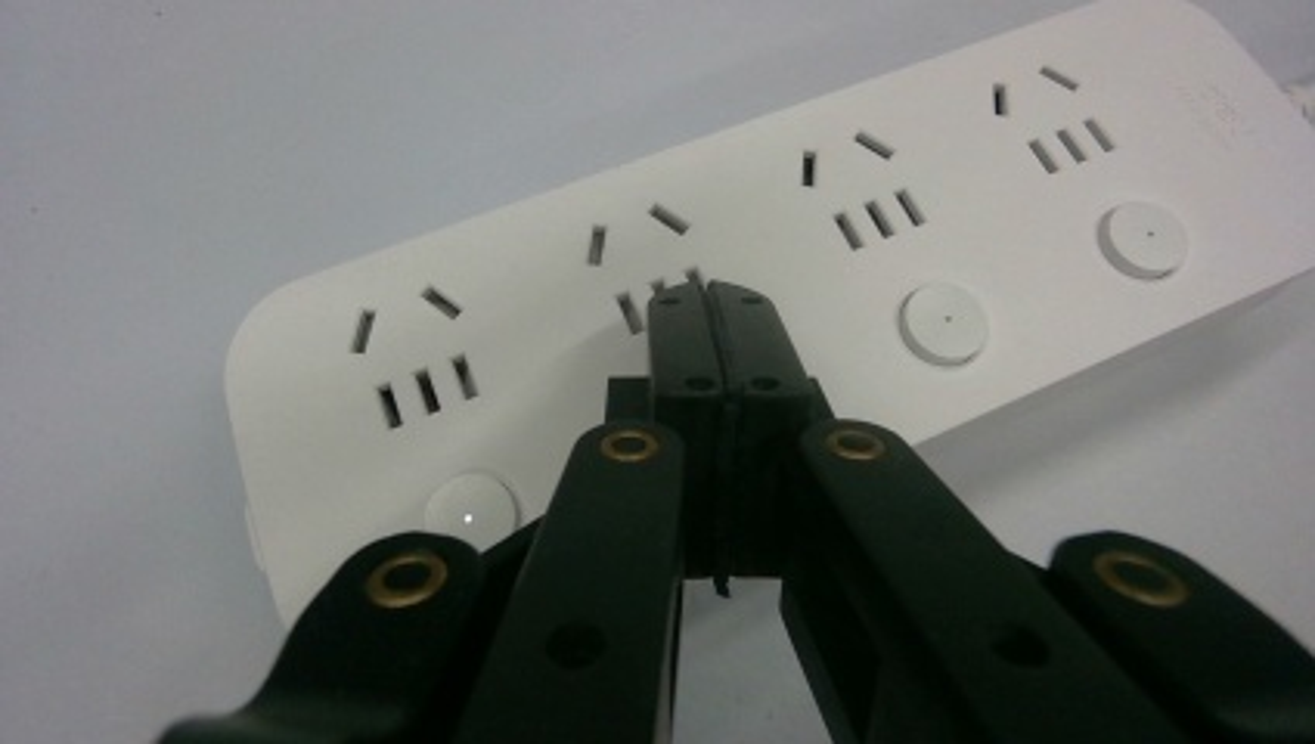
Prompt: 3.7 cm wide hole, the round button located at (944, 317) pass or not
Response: yes

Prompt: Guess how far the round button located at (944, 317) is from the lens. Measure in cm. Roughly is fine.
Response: roughly 12 cm

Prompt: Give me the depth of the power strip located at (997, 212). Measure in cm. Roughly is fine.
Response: roughly 12 cm

